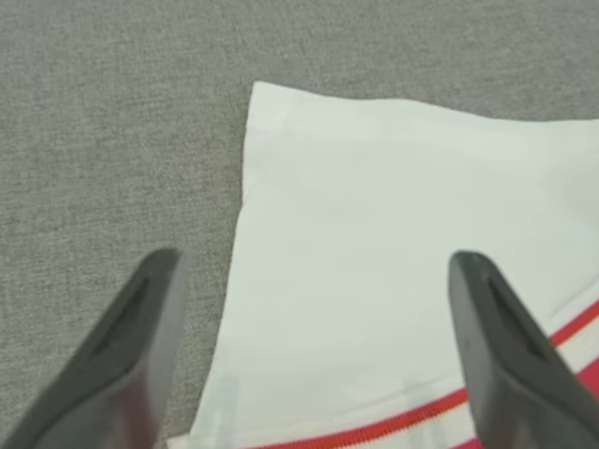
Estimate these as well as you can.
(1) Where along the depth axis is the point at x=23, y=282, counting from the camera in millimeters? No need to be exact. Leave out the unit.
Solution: 179
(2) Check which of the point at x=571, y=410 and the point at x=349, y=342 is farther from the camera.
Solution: point at x=349, y=342
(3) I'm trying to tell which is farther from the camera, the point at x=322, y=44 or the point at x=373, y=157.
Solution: point at x=322, y=44
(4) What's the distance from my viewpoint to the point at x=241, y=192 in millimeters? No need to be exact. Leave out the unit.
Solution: 197
